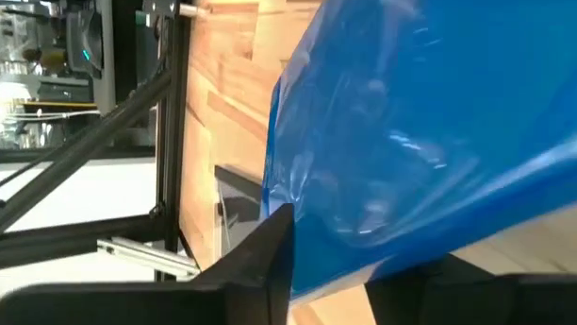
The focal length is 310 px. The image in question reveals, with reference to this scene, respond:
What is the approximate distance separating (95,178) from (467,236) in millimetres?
3665

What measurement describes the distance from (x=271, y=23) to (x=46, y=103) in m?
3.441

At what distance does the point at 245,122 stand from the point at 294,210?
0.559 feet

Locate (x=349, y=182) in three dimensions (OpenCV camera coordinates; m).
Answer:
(0.020, 0.007, 0.098)

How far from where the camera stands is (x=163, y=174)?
1.587ft

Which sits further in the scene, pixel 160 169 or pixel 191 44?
pixel 160 169

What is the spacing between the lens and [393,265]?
71mm

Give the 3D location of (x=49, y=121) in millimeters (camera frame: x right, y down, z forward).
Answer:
(-2225, -382, 2882)

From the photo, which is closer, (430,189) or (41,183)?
(430,189)

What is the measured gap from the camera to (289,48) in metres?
0.204

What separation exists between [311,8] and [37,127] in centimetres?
354.5

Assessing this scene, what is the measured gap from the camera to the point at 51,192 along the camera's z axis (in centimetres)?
37.9

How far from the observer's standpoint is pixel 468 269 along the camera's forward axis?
6.0cm

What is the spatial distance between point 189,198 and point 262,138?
0.222 metres

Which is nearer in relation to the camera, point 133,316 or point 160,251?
point 133,316

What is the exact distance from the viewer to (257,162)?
0.251m

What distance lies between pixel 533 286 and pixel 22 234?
499 mm

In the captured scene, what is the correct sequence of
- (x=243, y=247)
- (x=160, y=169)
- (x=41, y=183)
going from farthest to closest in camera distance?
(x=160, y=169) → (x=41, y=183) → (x=243, y=247)

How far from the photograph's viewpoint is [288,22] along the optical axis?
0.205 meters

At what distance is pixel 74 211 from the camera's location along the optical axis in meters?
2.998

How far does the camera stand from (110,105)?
71.9cm

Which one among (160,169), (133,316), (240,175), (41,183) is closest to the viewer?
(133,316)

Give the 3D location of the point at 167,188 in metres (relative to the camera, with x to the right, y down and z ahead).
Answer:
(-0.178, 0.038, 0.454)
